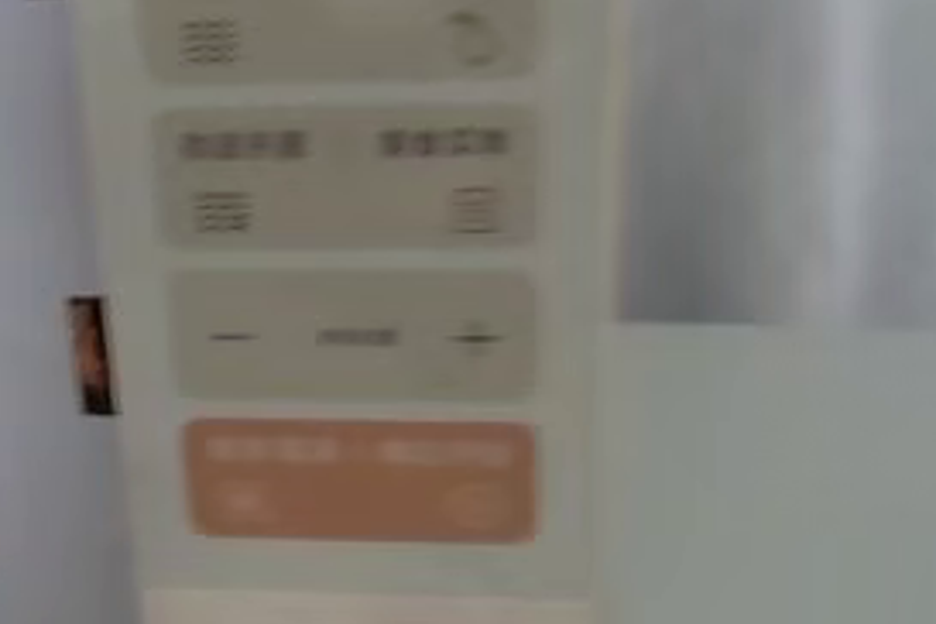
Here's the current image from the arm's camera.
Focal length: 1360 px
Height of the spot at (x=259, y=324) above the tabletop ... 11.5 centimeters
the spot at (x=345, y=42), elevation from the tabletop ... 16.1 centimeters
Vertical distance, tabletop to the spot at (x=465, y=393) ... 10.4 centimeters
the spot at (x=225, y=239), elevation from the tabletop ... 13.0 centimeters
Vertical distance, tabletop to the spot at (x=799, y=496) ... 0.0 centimeters
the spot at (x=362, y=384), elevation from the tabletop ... 10.5 centimeters
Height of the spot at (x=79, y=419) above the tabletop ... 9.0 centimeters
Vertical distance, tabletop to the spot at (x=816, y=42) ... 7.2 centimeters
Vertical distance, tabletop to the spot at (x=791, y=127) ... 3.7 centimeters
